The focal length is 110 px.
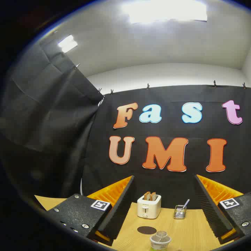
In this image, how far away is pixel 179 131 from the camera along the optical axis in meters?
0.821

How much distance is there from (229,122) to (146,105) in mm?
823

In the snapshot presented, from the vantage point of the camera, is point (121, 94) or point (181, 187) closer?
point (181, 187)

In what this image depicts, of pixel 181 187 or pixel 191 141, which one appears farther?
pixel 191 141

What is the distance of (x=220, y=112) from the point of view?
2.295 feet

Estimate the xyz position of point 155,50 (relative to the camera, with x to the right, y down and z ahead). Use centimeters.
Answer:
(46.0, -185.9, 191.5)

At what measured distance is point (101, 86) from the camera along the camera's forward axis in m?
2.739

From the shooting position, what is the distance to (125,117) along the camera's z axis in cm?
124.1

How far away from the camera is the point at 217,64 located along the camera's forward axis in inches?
60.81

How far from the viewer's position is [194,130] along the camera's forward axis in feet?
2.496

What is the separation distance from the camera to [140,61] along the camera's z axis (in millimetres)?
2314

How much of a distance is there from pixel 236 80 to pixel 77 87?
2.661 meters

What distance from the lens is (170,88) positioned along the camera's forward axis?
1.135m

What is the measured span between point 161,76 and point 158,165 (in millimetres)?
1948

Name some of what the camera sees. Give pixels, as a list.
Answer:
- counter (189,230)

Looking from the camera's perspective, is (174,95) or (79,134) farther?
(79,134)

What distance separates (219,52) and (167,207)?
2942mm

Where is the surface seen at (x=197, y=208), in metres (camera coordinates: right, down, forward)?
(0.426, 0.671, 0.469)
